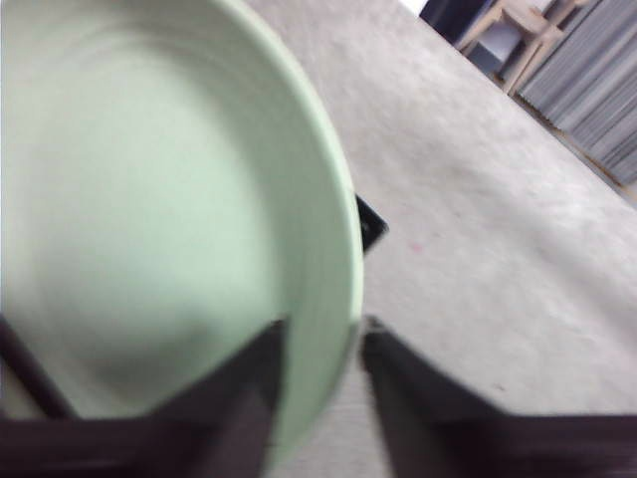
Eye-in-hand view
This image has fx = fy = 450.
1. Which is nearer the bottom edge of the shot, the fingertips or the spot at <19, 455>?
The spot at <19, 455>.
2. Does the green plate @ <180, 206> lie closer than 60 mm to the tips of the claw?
No.
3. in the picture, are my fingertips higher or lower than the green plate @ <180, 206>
Lower.
